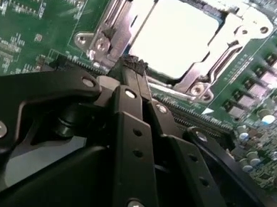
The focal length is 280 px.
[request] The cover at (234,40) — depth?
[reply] 174 millimeters
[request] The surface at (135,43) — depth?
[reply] 168 millimeters
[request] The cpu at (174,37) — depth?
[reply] 167 millimeters
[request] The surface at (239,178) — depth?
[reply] 106 millimeters
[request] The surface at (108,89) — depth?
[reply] 125 millimeters
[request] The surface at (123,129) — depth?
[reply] 90 millimeters
